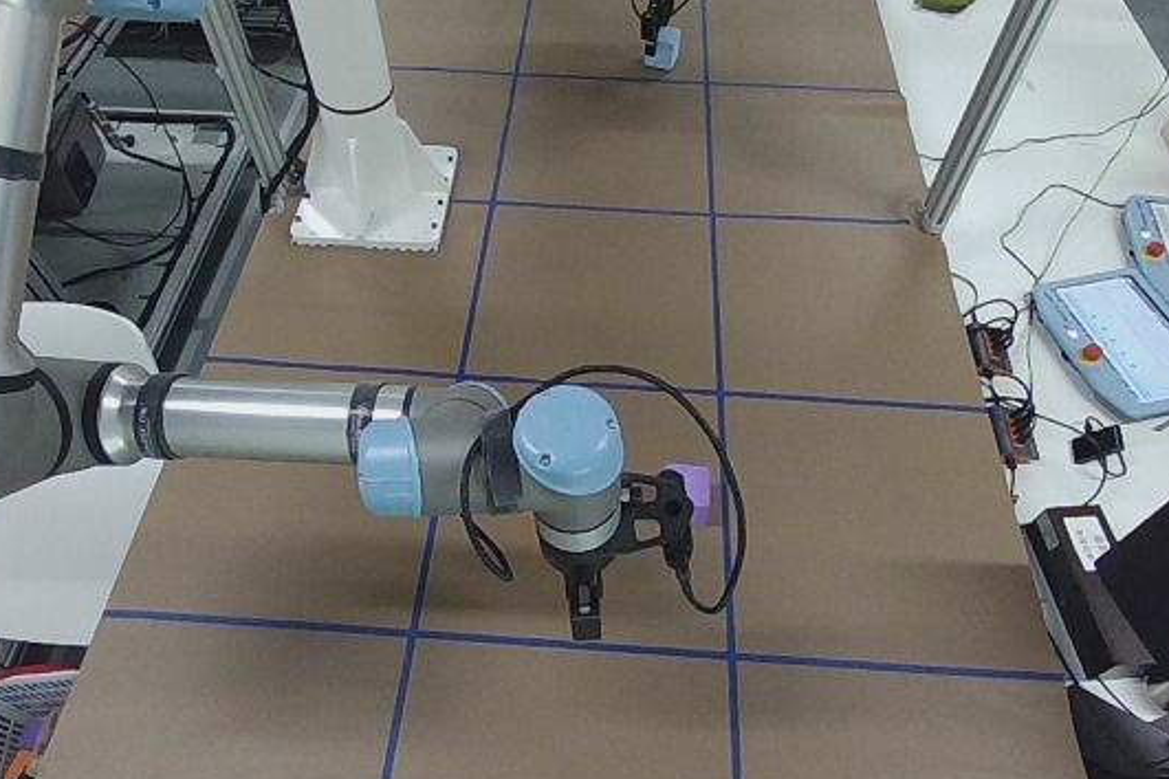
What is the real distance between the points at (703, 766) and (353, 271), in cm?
93.3
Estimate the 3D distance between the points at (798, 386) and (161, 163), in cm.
226.4
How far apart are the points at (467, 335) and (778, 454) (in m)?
0.513
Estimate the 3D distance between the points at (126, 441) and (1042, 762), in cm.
103.0
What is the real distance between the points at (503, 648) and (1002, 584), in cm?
65.1
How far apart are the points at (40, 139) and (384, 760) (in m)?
0.714
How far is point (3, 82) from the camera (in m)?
0.551
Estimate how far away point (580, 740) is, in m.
0.948
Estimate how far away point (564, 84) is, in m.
1.691
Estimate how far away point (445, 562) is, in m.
1.077
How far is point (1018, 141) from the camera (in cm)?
175.2
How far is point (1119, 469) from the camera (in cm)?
127.1
